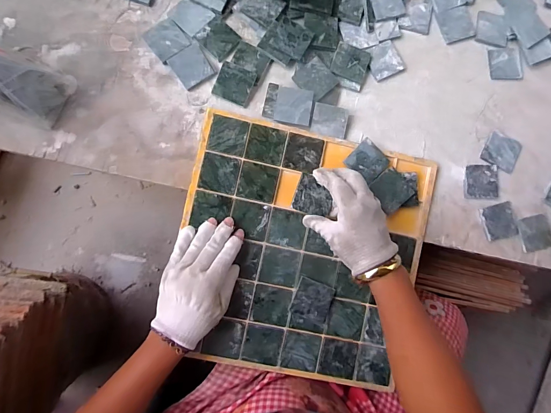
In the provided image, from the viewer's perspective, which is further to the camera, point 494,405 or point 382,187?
point 494,405

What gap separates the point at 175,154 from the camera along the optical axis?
0.453m

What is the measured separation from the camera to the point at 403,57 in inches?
19.24

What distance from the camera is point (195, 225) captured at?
0.436 metres

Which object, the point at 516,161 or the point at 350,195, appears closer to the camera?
the point at 350,195

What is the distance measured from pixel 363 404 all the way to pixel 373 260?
0.247m

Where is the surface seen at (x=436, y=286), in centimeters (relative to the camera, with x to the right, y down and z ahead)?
(29.6, 14.7, 60.8)

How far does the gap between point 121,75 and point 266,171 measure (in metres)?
0.241

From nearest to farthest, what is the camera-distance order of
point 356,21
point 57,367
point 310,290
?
1. point 310,290
2. point 356,21
3. point 57,367

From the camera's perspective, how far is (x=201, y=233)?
0.424 meters

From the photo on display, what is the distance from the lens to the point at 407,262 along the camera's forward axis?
45.2 cm

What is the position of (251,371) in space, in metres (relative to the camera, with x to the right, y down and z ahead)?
(-0.031, 0.215, 0.431)

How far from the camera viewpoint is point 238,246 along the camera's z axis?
16.77 inches

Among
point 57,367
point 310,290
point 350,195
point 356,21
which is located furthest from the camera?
point 57,367

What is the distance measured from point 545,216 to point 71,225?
1021 mm

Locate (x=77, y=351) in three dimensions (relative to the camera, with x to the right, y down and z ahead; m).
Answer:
(-0.387, 0.283, 0.647)

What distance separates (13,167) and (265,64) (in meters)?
0.792

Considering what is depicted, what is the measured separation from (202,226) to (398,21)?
0.413 metres

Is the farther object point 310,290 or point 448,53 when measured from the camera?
point 448,53

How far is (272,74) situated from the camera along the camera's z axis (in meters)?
0.475

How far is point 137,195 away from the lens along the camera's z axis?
92.1 centimetres

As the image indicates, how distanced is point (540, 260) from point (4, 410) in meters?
0.739

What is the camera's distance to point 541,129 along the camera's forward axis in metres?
0.498
